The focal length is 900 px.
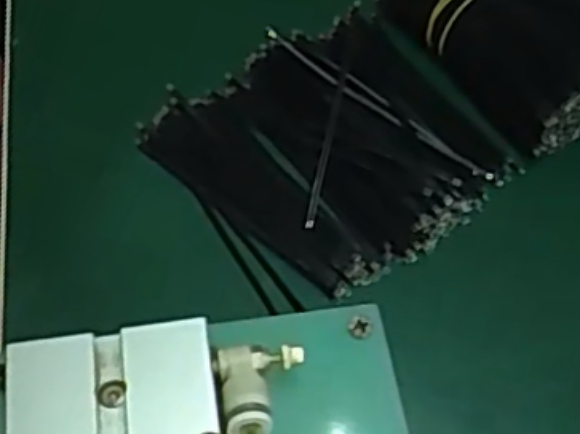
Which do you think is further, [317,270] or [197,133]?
[197,133]

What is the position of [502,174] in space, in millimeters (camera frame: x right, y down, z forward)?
(79, -16, 332)

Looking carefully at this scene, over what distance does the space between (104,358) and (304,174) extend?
108 millimetres

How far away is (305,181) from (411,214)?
0.133 ft

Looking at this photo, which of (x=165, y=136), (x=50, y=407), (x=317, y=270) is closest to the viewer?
(x=50, y=407)

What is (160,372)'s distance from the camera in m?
0.25

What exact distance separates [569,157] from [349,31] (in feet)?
0.34

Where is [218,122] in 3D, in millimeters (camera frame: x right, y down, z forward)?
(-27, -36, 341)

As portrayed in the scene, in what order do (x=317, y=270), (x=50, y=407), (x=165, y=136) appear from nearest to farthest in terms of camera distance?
1. (x=50, y=407)
2. (x=317, y=270)
3. (x=165, y=136)

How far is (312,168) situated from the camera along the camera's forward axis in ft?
1.06

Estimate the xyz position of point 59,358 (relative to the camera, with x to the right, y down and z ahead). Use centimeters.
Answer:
(-6.2, 3.8, 24.7)

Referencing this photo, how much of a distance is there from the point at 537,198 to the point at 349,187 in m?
0.07

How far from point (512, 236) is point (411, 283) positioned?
4.5 centimetres

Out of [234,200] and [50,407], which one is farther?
[234,200]

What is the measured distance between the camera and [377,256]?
30.7cm

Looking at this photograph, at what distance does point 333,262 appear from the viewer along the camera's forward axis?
1.003 ft

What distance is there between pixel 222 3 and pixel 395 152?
1.318 feet

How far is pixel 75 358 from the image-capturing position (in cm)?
24.7

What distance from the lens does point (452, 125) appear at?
34.1cm

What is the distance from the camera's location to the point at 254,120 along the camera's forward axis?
341 millimetres

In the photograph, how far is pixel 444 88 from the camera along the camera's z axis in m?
0.35

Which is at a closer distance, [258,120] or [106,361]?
[106,361]

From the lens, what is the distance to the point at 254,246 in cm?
31.2
